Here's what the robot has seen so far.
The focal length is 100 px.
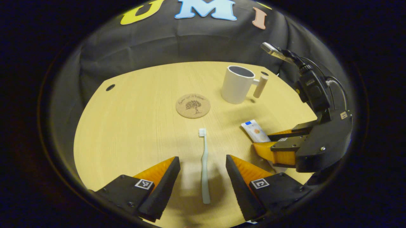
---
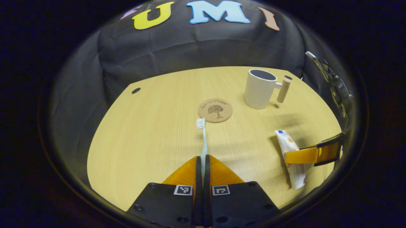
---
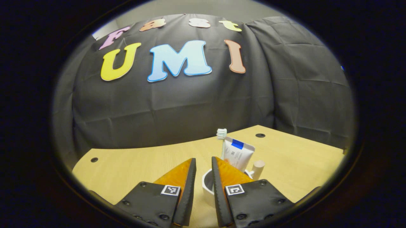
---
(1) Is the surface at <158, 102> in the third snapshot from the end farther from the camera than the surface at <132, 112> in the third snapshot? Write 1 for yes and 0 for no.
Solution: 0
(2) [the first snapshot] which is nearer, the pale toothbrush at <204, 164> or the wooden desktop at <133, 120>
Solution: The pale toothbrush
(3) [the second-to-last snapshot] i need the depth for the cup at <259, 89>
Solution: Around 8.5 in
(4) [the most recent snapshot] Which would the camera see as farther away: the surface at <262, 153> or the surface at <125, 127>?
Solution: The surface at <125, 127>
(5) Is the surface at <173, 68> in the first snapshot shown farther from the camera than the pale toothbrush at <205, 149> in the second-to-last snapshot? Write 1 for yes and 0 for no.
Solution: 1
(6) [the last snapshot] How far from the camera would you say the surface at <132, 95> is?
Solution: Around 19.7 in
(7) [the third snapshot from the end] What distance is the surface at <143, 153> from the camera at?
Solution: Around 7.2 in
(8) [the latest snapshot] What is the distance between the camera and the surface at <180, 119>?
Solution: Around 23.5 in
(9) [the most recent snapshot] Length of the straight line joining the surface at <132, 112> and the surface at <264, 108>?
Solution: Around 41.1 in
